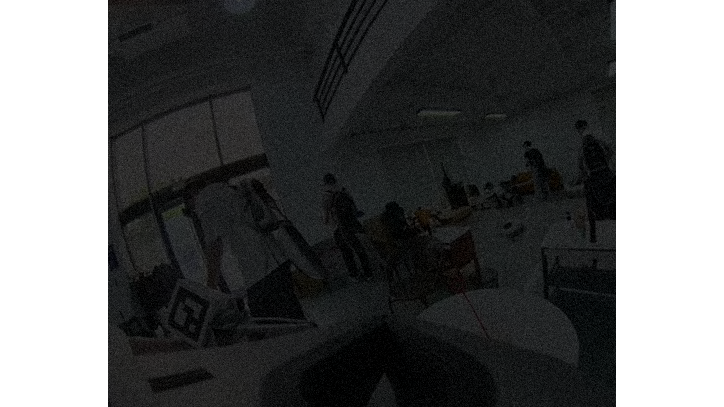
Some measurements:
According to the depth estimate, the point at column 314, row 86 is 14 ft from the camera.
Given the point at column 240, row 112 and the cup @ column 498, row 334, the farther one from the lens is the point at column 240, row 112.
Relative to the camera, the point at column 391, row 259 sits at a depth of 5 ft.
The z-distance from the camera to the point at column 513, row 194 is 14 ft.
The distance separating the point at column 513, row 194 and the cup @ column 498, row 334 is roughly 19 ft.
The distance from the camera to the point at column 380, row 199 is 15 ft.
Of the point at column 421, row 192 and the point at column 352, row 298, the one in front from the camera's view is the point at column 352, row 298.
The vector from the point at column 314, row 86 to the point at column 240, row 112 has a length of 6 ft.
